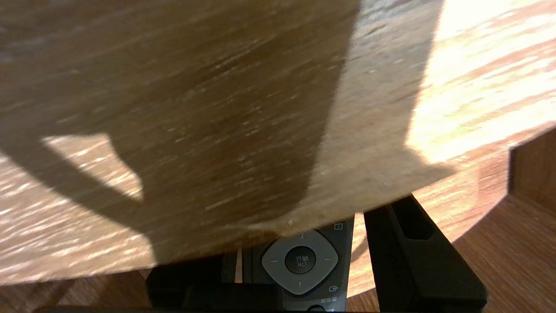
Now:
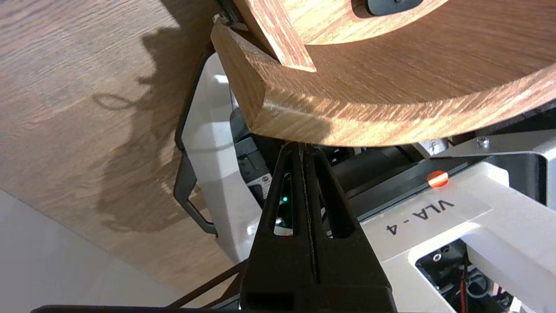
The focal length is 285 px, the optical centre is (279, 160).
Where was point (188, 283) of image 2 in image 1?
out of view
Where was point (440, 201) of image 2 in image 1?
out of view
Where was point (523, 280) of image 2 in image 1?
out of view
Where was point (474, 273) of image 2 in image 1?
out of view
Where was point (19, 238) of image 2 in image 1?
out of view
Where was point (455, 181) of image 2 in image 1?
out of view
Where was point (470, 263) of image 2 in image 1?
out of view
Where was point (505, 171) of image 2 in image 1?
out of view
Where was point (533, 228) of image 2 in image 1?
out of view
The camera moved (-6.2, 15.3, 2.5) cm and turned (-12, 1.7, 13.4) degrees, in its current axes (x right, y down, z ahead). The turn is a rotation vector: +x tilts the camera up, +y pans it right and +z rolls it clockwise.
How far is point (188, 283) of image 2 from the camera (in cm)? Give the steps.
Match in image 1: out of view, so can't triangulate
Depth ≈ 105.7 cm
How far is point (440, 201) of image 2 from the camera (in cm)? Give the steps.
Match in image 1: out of view, so can't triangulate
Depth ≈ 26.5 cm
